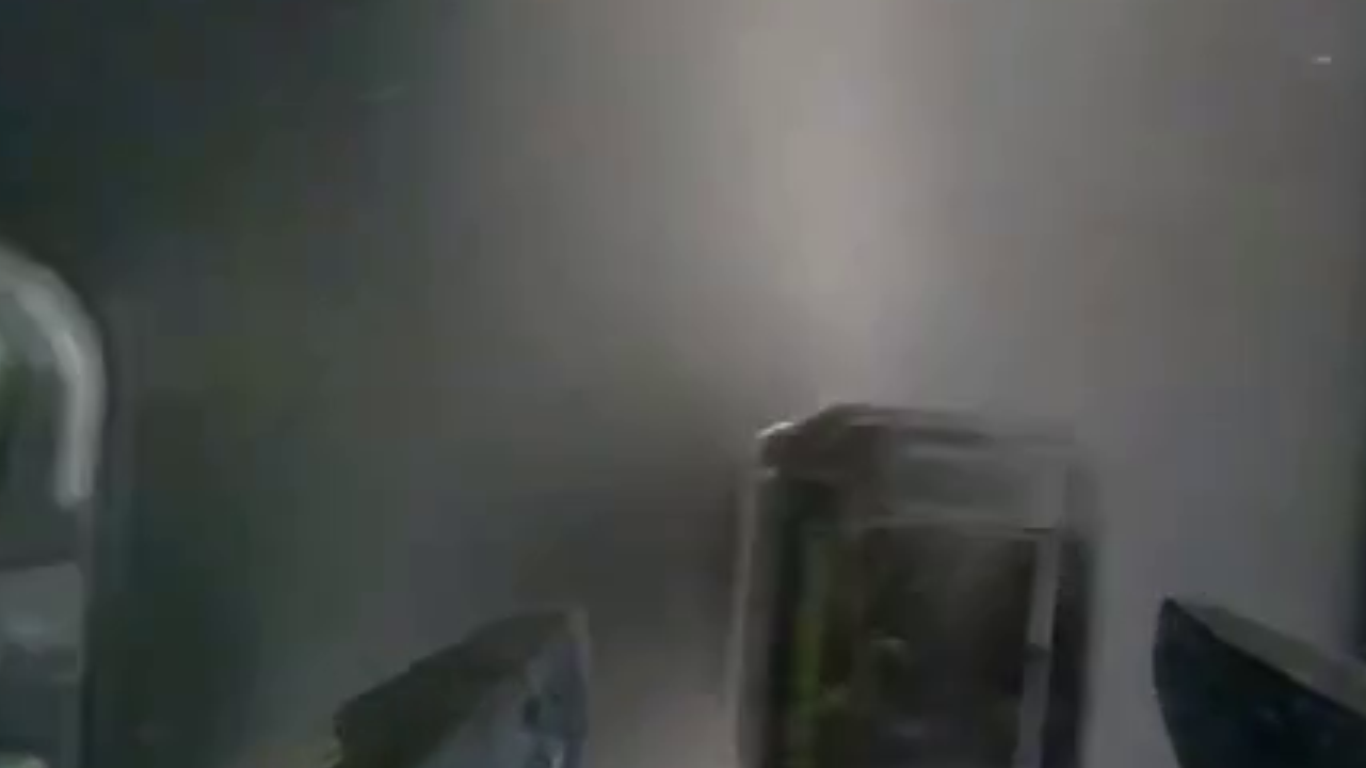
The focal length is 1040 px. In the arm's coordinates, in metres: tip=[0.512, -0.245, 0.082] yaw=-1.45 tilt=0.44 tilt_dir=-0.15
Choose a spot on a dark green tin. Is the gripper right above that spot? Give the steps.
Dark green tin: at (910, 689)
Going straight down, the gripper lands at: (875, 631)
Offset right in the image ≈ 0.002 m
Offset up in the image ≈ -0.004 m
Image right, in the arm's axes = (cos(yaw), sin(yaw)) = (cos(-1.45), sin(-1.45)) = (0.121, -0.993)
Image up, in the arm's axes = (-sin(yaw), cos(yaw)) = (0.993, 0.121)
Move = offset right × image right + offset up × image up = 0.002 × (0.121, -0.993) + (-0.004) × (0.993, 0.121) = (-0.004, -0.002) m
Target = tip + move = (0.512, -0.245) + (-0.004, -0.002) = (0.508, -0.247) m
Distance to move = √((-0.004)² + (-0.002)²) = 0.004 m
Lined up (within 0.02 m)? 0.004 < 0.02, so yes
